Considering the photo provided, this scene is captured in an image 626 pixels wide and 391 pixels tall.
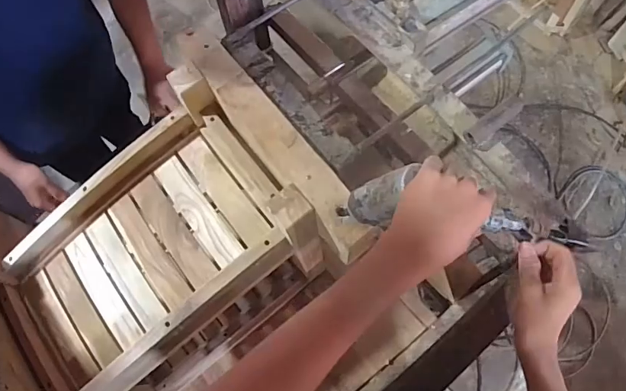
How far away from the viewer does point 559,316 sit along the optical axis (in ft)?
1.40

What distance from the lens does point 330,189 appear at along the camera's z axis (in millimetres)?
595

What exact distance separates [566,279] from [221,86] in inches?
20.43

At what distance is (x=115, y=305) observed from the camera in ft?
2.22

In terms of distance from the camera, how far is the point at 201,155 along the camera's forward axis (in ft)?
2.47

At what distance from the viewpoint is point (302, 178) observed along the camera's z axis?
605 mm

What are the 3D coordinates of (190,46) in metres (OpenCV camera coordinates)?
(-0.193, -0.226, 0.679)

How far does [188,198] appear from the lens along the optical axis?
2.383 feet

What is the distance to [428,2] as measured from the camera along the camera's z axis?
727 mm

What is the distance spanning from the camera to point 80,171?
105.8 centimetres

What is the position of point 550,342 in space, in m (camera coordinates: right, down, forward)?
(0.242, 0.154, 0.423)

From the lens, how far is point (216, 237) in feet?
2.30

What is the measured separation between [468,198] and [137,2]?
2.631 feet

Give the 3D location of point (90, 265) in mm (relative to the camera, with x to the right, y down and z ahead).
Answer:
(-366, 110, 698)
